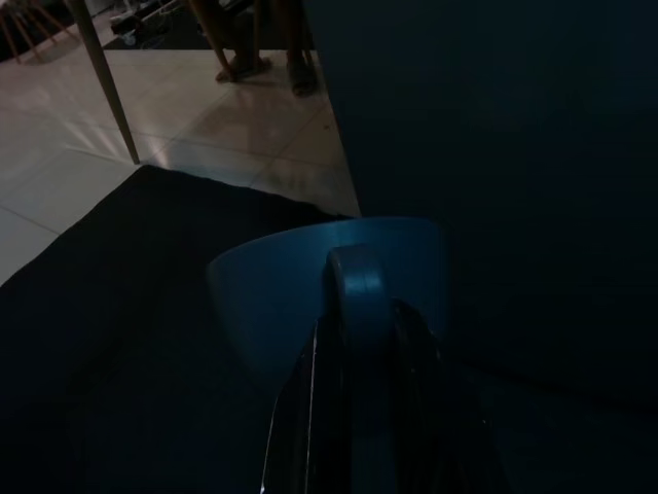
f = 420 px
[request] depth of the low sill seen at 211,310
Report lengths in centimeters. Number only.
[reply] low sill not visible
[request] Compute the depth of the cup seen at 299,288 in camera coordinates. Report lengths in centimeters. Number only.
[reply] 10.9
